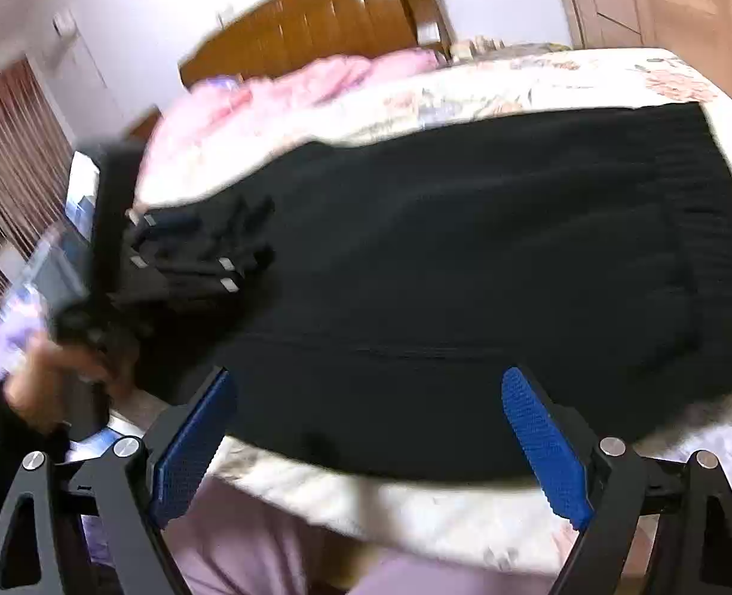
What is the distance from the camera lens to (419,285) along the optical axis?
184mm

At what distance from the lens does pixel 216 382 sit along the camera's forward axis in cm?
10.1

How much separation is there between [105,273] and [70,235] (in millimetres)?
58

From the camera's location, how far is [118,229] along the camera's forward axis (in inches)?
6.80

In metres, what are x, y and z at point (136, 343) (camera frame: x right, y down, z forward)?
(-0.168, 0.036, 0.233)

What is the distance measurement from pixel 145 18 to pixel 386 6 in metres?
1.943

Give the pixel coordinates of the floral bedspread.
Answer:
(728, 446)

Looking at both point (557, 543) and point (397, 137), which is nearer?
point (557, 543)

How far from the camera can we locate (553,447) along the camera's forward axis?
7.6 cm

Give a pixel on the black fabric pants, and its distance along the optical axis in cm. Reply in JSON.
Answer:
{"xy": [489, 261], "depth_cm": 17.5}

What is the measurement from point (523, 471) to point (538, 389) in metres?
0.039

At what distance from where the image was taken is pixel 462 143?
25.7 centimetres

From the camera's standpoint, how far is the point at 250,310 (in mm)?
230

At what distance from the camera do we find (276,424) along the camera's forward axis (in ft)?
0.542

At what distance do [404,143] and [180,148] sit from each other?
4.473 ft

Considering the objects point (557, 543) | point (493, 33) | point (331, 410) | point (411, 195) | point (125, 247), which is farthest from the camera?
point (493, 33)

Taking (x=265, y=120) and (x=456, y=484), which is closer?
(x=456, y=484)

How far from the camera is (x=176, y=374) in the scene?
223 mm

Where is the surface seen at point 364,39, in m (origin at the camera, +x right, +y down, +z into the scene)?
(-0.011, -1.234, 1.465)
